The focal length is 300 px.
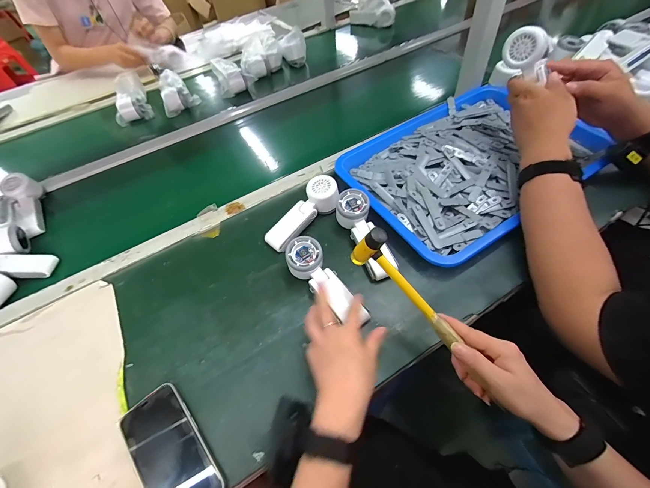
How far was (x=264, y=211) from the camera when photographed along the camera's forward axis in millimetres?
603

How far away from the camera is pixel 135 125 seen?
89.3 centimetres

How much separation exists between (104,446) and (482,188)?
0.694 meters

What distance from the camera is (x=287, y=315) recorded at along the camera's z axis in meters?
0.477

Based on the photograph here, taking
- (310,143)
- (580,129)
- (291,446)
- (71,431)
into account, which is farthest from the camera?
(310,143)

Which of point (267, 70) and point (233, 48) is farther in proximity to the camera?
point (233, 48)

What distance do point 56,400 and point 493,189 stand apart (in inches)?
30.40

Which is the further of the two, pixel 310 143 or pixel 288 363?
pixel 310 143

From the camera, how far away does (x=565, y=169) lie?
17.24 inches

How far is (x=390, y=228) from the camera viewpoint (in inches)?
20.63

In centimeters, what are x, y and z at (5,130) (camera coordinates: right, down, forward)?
(-98.4, -35.0, 92.9)

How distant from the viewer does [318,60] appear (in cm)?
127.1

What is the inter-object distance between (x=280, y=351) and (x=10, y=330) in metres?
0.456

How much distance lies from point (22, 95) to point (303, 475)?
4.988ft

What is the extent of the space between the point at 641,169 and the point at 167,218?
3.408 feet

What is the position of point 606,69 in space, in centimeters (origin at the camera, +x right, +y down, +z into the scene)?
(44.5, -27.7, 47.7)

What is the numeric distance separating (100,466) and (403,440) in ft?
1.422

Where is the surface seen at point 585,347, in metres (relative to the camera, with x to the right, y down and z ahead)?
(0.334, 0.132, 0.386)

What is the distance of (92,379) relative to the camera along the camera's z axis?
17.55 inches

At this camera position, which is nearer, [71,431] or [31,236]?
[71,431]

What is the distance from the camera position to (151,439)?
384 mm

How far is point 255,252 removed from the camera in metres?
0.552

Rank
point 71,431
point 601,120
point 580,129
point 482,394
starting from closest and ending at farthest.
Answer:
point 482,394, point 71,431, point 601,120, point 580,129
